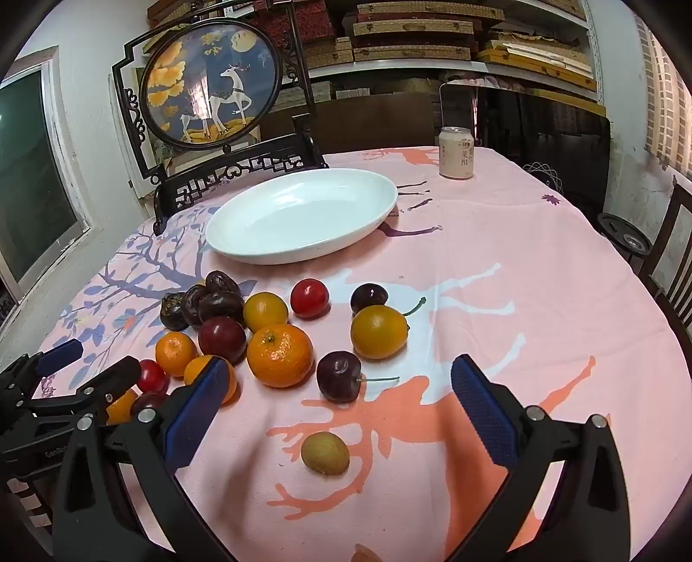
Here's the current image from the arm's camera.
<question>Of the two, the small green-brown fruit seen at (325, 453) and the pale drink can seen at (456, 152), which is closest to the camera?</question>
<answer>the small green-brown fruit</answer>
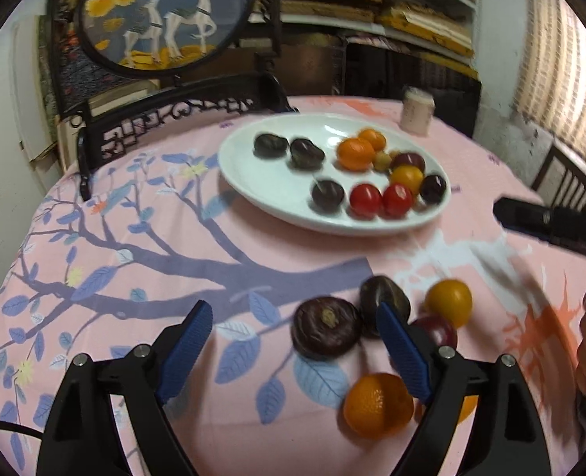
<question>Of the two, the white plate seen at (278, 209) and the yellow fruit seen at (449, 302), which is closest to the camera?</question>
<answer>the yellow fruit</answer>
